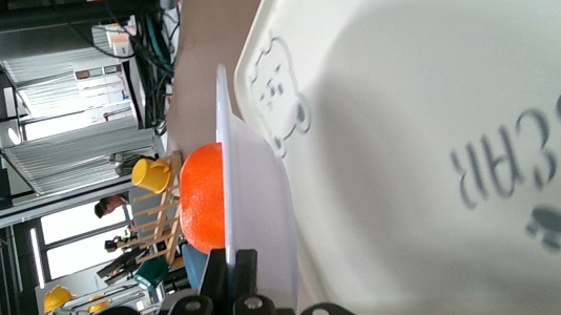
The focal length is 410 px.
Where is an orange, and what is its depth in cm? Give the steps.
Position in the image: (202, 195)
Opposite edges: (199, 147), (203, 252)
Apparent span = sqrt((203 - 199)^2 + (252 - 147)^2) = 105 px
Real span: about 5.9 cm
Distance = focal length * real span / apparent span = 410 * 5.9 / 105 = 23.0 cm
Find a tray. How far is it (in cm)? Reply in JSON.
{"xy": [426, 58], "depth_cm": 21.1}
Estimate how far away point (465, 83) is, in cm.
19.2
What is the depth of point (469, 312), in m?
0.219
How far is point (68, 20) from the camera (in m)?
0.829
